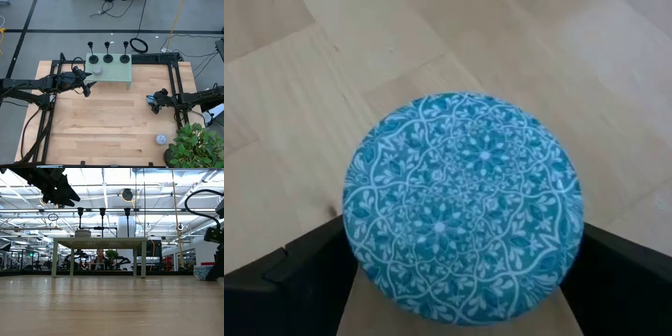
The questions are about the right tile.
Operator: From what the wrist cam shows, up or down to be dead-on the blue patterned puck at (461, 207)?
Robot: up
